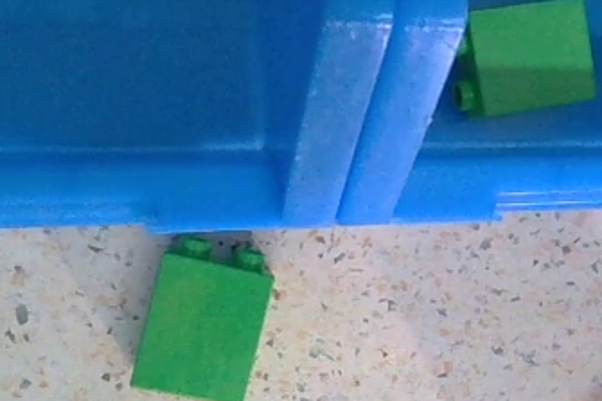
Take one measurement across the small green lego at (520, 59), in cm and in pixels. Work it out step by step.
True size ~ 3.1 cm
Opposite edges: (513, 5), (528, 108)
Size in the image = sqrt((528 - 513)**2 + (108 - 5)**2) = 104 px
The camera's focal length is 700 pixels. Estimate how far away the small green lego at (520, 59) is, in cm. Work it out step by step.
Distance from the camera = focal length * true size / size in the image = 700 * 3.1 / 104 = 20.9 cm
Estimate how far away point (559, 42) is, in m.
0.210
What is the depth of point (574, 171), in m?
0.175
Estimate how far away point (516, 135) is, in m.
0.224
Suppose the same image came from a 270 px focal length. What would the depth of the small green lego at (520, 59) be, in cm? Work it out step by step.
Distance from the camera = focal length * true size / size in the image = 270 * 3.1 / 104 = 8.0 cm
